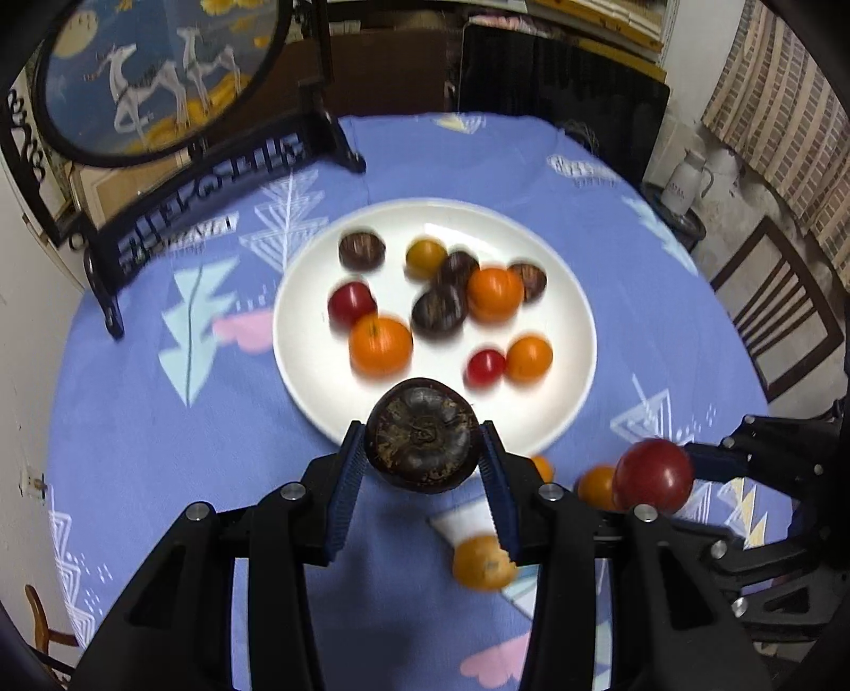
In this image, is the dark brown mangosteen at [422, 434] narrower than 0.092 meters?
yes
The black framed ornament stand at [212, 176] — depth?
about 29.9 centimeters
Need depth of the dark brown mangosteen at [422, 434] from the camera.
about 10.6 centimeters
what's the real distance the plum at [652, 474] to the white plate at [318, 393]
about 19.9 centimeters
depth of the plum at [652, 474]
about 10.0 centimeters
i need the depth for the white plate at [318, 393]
about 21.2 centimeters
